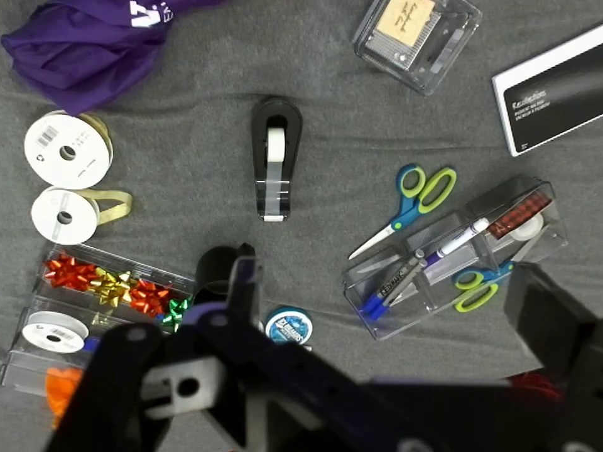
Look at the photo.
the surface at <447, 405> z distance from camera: 9 centimeters
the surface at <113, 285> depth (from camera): 69 centimeters
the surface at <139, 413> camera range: 9 centimeters
